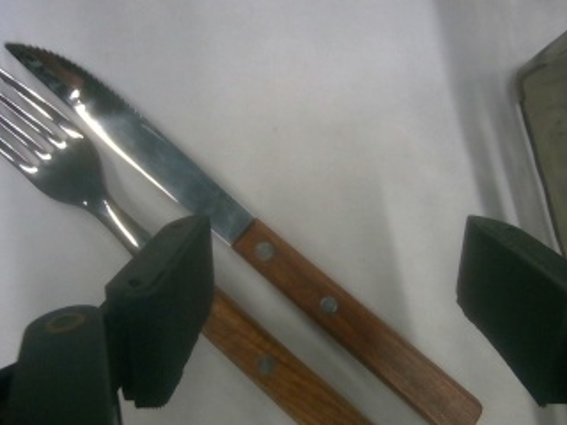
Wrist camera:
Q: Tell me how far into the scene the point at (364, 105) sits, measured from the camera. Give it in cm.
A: Somewhere near 14.1 cm.
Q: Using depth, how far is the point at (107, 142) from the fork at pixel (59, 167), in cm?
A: Somewhere around 1.8 cm.
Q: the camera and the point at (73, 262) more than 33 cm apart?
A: no
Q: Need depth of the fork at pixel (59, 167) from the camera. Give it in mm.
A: The camera is 137 mm from the fork at pixel (59, 167).
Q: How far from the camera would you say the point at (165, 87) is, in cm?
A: Looks like 14.1 cm.
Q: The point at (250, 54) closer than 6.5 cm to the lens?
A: no
